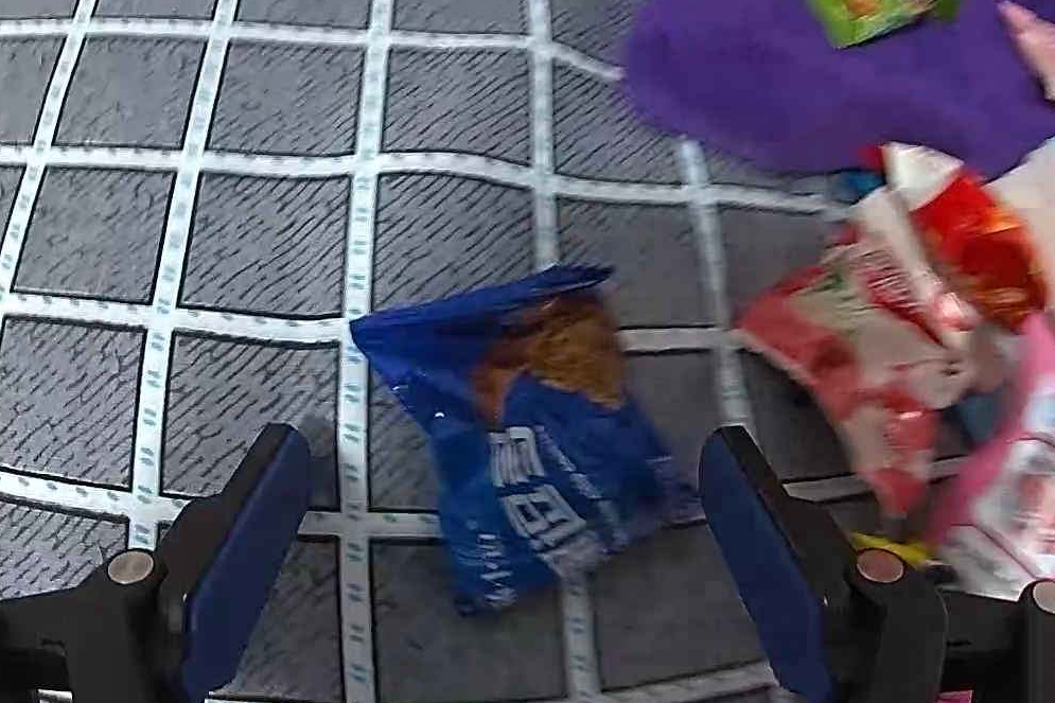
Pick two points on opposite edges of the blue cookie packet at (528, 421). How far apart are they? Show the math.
Real size ≈ 5.8 cm
Endpoints: (476, 291), (588, 568)
Size in the image = √((588 - 476)² + (568 - 291)²) = 299 px
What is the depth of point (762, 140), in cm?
16.5
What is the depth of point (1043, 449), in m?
0.095
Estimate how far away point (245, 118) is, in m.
0.145
